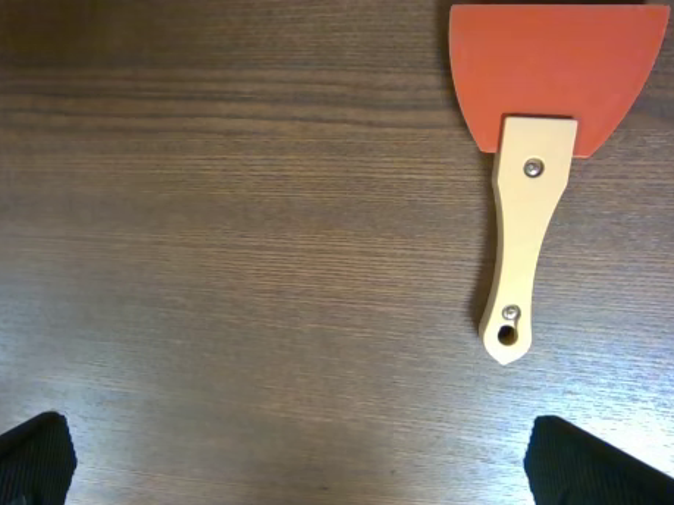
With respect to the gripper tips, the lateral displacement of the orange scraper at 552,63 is 12.6cm right.
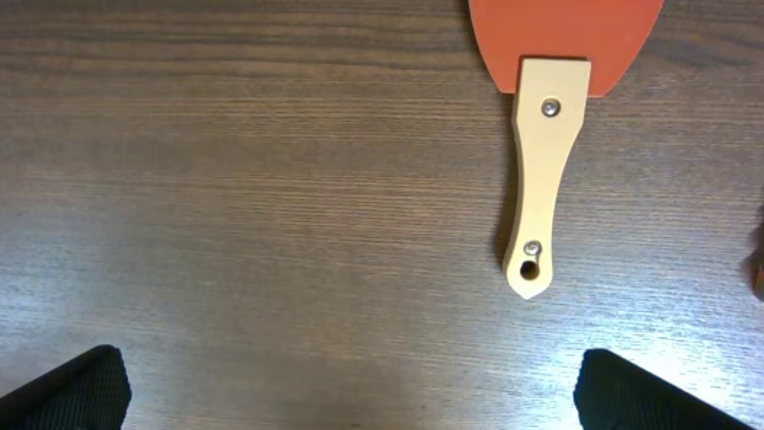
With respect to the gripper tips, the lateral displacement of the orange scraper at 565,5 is 11.0cm right.
